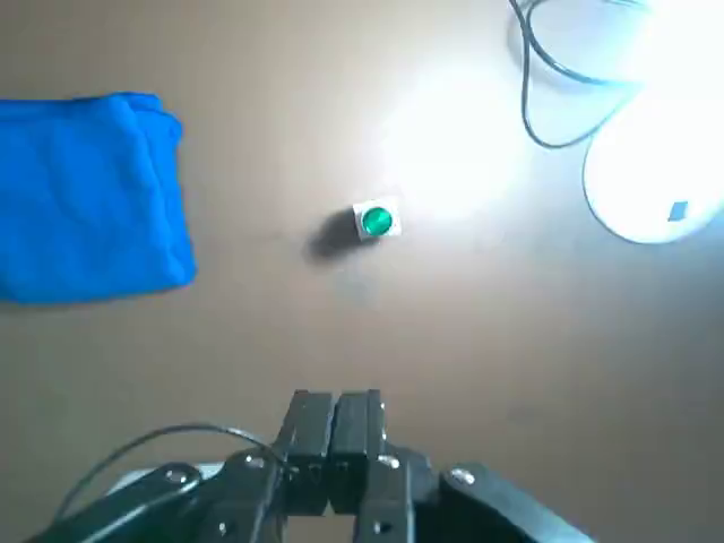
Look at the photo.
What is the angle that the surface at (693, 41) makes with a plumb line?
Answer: 90 deg
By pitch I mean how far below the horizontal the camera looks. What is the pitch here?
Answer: 79 deg
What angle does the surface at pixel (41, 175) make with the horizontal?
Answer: 3 deg
